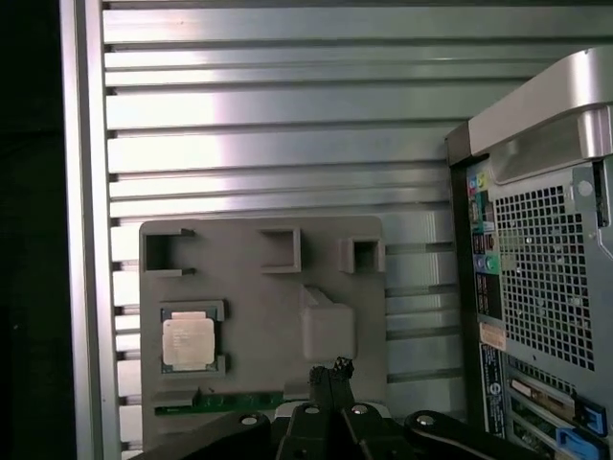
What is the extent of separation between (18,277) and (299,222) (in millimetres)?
1142

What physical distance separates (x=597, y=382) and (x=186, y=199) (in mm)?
325

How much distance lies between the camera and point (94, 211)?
13.27 inches

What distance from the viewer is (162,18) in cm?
34.7

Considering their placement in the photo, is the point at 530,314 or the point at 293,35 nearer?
the point at 530,314

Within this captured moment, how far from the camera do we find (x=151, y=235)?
0.31m

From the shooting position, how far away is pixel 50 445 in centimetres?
110.4

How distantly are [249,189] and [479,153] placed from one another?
0.646 feet

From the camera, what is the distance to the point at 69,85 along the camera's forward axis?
340 mm

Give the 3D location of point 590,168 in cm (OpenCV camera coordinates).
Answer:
(15.8, -3.7, 20.8)

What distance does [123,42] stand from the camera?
34.6 cm

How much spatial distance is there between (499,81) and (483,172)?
11.5 centimetres

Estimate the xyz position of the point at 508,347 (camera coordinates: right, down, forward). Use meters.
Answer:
(0.161, 0.089, 0.298)

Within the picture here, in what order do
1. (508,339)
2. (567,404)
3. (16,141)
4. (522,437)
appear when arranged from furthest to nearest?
(16,141)
(522,437)
(508,339)
(567,404)

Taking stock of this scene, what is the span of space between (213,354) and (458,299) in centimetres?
22.3

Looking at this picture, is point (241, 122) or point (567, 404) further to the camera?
point (241, 122)

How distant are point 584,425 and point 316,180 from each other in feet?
0.86

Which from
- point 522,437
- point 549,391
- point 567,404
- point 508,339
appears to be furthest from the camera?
point 522,437

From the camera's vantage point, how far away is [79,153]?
13.29 inches

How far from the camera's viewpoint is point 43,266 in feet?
3.64

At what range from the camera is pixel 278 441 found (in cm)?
10.7

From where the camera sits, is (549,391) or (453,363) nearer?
(549,391)

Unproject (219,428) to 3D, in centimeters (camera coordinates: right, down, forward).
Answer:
(-2.3, 5.1, 10.0)
